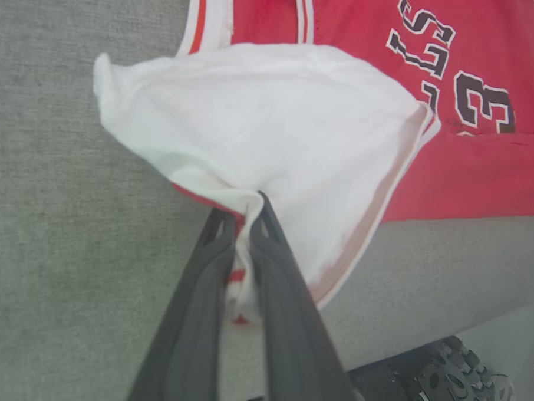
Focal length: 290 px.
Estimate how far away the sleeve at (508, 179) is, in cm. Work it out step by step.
Actual size ≈ 7.0 cm
Edges: (508, 134), (508, 215)
Size in the image = 215 - 134 = 81 px
Distance = focal length · actual size / size in the image = 290 · 7.0 / 81 = 25.1 cm
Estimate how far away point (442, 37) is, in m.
0.226
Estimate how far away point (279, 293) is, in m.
0.067
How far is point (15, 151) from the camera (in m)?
0.121
